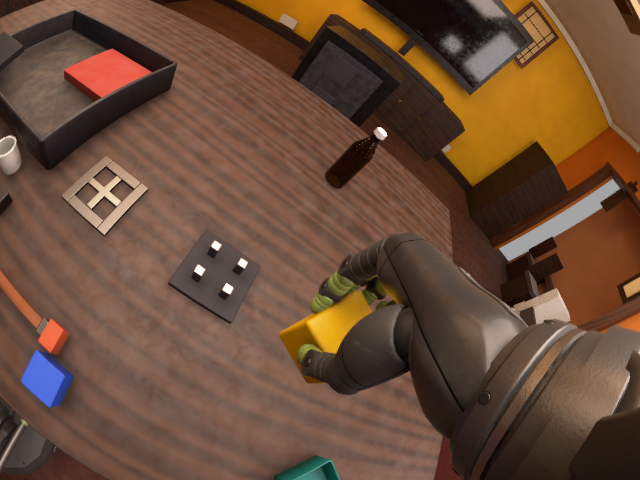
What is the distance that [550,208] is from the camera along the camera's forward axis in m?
2.767

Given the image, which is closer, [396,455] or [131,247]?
[131,247]

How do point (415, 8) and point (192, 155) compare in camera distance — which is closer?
point (192, 155)

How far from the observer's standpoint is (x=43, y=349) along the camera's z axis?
0.747 feet

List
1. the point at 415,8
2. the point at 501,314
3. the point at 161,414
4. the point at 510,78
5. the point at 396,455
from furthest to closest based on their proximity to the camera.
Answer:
the point at 510,78 > the point at 415,8 > the point at 396,455 > the point at 161,414 > the point at 501,314

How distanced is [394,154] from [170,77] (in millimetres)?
2722

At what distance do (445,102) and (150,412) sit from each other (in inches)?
163.04

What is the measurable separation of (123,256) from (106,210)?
0.101m

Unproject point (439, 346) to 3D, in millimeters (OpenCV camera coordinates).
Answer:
(36, 32, 71)

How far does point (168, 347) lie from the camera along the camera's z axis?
0.360 metres

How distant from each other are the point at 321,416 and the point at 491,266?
12.078 feet

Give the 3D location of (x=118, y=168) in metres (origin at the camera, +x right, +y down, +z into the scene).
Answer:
(-0.406, -0.144, 0.422)

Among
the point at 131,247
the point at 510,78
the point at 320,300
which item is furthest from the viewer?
the point at 510,78

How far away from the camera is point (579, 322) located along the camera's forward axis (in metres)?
2.207

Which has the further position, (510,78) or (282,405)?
(510,78)

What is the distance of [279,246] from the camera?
57.5 centimetres

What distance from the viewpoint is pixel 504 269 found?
357.2 centimetres

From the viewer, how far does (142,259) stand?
15.60 inches

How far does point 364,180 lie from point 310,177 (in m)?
0.233

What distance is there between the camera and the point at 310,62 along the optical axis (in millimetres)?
1881

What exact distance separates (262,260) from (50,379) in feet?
1.465

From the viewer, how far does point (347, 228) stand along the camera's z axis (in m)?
0.724

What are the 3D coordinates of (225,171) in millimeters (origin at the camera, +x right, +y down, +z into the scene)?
(-219, -159, 582)
